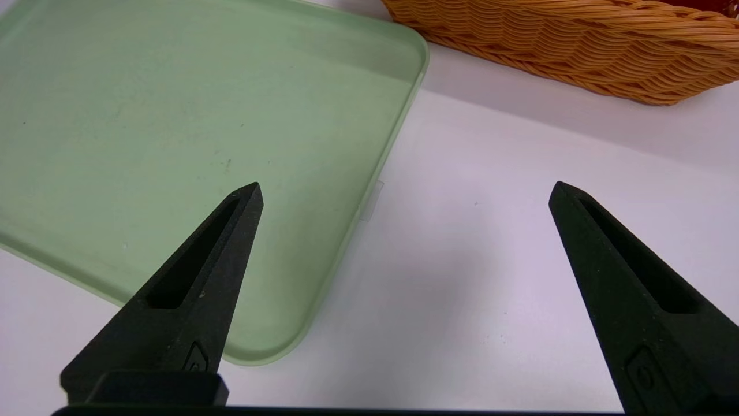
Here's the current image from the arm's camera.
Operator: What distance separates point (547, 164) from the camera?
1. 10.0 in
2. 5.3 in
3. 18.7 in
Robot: 1
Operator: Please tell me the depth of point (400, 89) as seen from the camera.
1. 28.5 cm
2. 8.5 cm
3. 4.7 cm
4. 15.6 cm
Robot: 1
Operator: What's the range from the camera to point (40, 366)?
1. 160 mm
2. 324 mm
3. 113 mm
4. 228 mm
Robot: 4
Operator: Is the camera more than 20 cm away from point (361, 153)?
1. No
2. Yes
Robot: 2
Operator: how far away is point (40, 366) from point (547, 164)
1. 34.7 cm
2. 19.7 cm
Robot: 1
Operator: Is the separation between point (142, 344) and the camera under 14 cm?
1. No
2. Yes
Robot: 2
